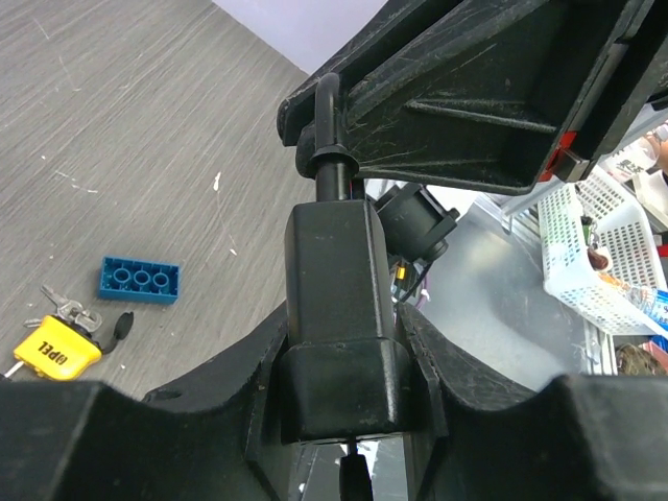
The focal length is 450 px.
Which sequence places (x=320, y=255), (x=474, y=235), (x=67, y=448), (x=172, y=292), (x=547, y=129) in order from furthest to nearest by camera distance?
1. (x=474, y=235)
2. (x=172, y=292)
3. (x=547, y=129)
4. (x=320, y=255)
5. (x=67, y=448)

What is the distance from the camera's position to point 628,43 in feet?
0.409

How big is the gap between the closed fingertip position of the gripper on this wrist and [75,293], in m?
0.329

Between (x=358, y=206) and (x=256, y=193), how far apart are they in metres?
0.461

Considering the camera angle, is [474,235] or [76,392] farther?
[474,235]

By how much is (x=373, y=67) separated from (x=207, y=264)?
1.201ft

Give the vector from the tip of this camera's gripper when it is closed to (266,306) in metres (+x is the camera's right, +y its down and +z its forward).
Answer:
(-0.075, 0.040, 0.333)

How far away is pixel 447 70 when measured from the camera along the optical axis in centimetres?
12.5

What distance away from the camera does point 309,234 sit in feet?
0.310

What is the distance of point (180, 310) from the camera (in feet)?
1.415

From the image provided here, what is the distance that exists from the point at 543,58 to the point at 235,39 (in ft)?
2.011

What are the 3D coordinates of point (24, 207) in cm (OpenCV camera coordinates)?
(-26.8, -3.8, 40.2)

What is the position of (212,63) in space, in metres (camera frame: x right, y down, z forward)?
(-0.161, -0.250, 0.607)

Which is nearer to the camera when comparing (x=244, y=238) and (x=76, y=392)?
(x=76, y=392)

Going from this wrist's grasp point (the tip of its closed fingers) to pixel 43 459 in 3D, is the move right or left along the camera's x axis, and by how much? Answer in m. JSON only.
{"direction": "left", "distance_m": 0.025}

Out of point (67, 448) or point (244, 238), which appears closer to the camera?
point (67, 448)

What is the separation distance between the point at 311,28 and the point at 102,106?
33.8cm

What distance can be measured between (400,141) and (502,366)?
1.899ft

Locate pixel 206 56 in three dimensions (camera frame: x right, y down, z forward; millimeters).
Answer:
(-169, -258, 606)

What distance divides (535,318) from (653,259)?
1.016ft

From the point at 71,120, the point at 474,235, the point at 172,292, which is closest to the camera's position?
the point at 172,292

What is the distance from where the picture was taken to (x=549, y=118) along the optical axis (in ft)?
0.446

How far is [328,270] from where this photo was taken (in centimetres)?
9.0

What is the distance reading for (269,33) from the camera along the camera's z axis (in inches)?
27.36

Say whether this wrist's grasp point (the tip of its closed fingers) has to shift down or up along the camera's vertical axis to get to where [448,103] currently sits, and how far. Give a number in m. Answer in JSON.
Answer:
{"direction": "up", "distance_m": 0.062}

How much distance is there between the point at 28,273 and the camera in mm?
379

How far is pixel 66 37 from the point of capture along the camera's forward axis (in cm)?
50.4
